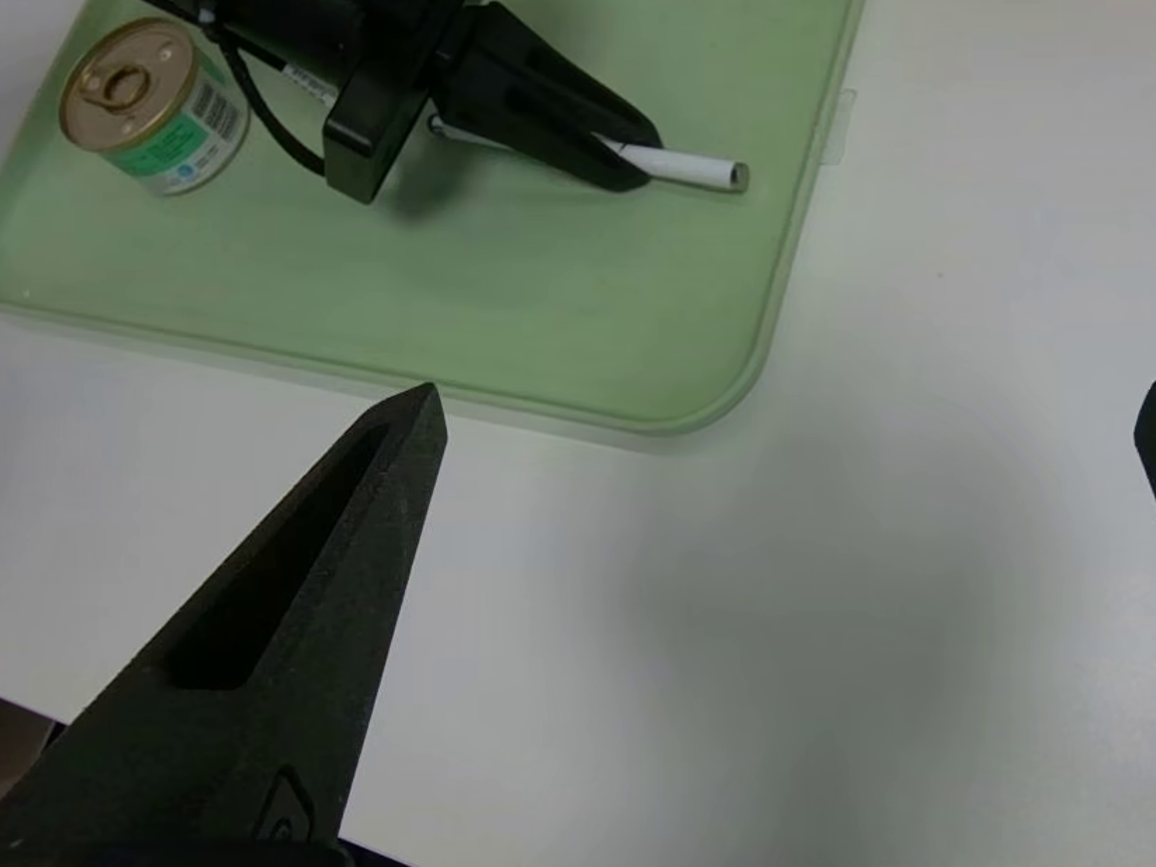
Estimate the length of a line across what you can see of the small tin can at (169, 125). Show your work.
True size ≈ 7.4 cm
Edges: (92, 49), (216, 172)
Size in the image = √((216 − 92)² + (172 − 49)²) = 175 px
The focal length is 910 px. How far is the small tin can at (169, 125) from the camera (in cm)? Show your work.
Distance from the camera = focal length × true size / size in the image = 910 × 7.4 / 175 = 38.5 cm
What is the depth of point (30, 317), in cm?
39.0
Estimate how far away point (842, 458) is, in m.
0.276
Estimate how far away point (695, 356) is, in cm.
29.8
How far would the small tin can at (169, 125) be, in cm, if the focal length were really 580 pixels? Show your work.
Distance from the camera = focal length × true size / size in the image = 580 × 7.4 / 175 = 24.5 cm
